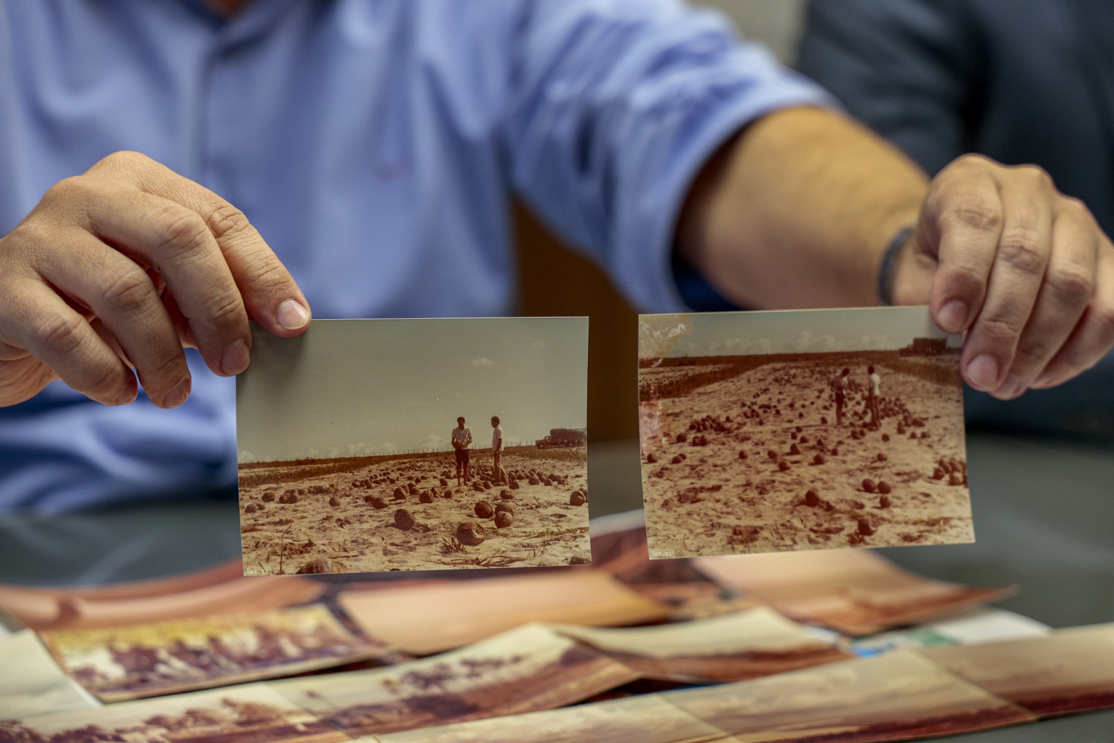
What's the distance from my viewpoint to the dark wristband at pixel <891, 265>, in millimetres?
507 mm

